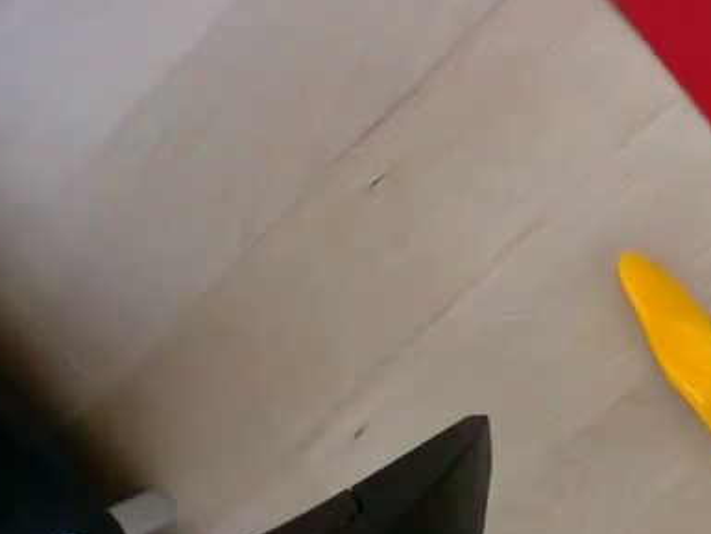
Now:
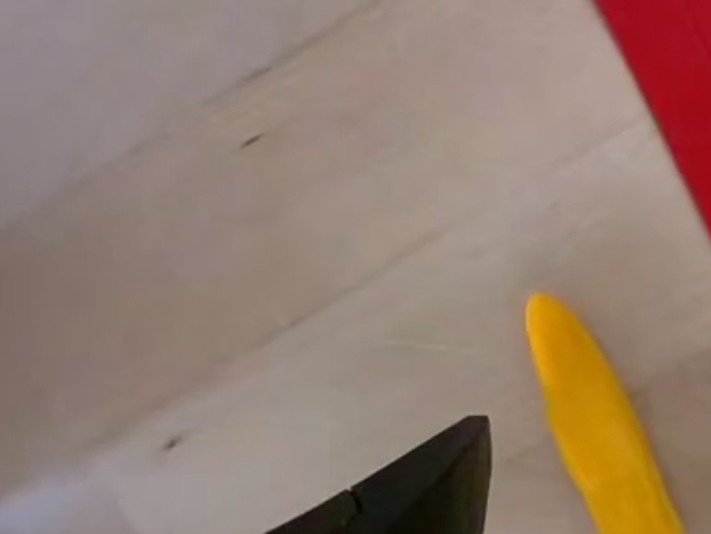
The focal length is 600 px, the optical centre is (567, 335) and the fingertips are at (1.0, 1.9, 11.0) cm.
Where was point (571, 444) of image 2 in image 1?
[676, 366]
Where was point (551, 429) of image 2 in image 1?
[657, 358]
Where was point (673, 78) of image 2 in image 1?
[696, 60]
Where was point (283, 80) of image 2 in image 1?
[394, 127]
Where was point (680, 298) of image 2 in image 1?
out of view
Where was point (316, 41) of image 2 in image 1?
[417, 90]
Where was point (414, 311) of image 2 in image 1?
[528, 288]
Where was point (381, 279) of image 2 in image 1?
[498, 270]
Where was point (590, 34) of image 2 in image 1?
[622, 39]
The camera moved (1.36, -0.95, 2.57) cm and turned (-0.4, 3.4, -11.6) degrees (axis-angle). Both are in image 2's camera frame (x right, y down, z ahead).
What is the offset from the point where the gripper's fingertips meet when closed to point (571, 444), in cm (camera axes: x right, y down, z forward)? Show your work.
Match in image 1: (676, 366)
Lens distortion: small
Corrected for the turn = (676, 366) rotated by (0.4, -3.4, 11.6) degrees = (632, 379)
Disparity in y = 379 − 444 = -65 px
Pixels from centre = 379 − 335 = 44 px
Depth = (focal length × move down − pixels from centre × move ahead) ÷ disparity = (600 × (-0.95) − 44 × 2.57) ÷ (-65) = (-570 − 113.08) ÷ (-65) = -683.08 ÷ (-65) = 10.5 cm
Right of the camera = (x − centre x) × depth ÷ focal length = (571 − 567) × 10.5 ÷ 600 = 0.1 cm
Down from the camera = (y − centre y) × depth ÷ focal length = (444 − 335) × 10.5 ÷ 600 = 1.9 cm
From the fingertips = (right, down, depth) − fingertips = (0.1, 1.9, 10.5) − (1.0, 1.9, 11.0) = (-0.9, 0.0, -0.5) cm
Would closing now pinch that exact spot? yes
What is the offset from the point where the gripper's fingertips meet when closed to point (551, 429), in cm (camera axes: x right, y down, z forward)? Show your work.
Match in image 1: (657, 358)
Lens distortion: small
Corrected for the turn = (657, 358) rotated by (0.4, -3.4, 11.6) degrees = (615, 368)
Disparity in x = 615 − 551 = 64 px
Pixels from centre = 615 − 567 = 48 px
Depth = (focal length × move right − pixels from centre × move ahead) ÷ disparity = (600 × 1.36 − 48 × 2.57) ÷ 64 = (816 − 123.36) ÷ 64 = 692.64 ÷ 64 = 10.8 cm
Right of the camera = (x − centre x) × depth ÷ focal length = (551 − 567) × 10.8 ÷ 600 = -0.3 cm
Down from the camera = (y − centre y) × depth ÷ focal length = (429 − 335) × 10.8 ÷ 600 = 1.7 cm
From the fingertips = (right, down, depth) − fingertips = (-0.3, 1.7, 10.8) − (1.0, 1.9, 11.0) = (-1.3, -0.2, -0.2) cm
Would closing now pinch that exact spot? yes
